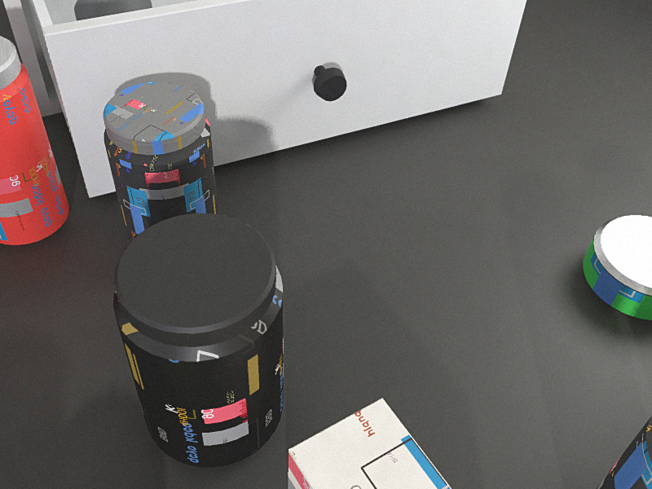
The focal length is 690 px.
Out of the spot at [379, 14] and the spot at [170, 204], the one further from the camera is the spot at [379, 14].
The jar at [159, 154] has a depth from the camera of 45.5 cm.
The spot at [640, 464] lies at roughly 33.2 cm from the camera.
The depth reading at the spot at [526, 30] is 81.2 cm.
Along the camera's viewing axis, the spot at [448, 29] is 60.5 cm out.
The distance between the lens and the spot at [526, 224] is 58.7 cm.
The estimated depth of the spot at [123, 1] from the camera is 56.0 cm.
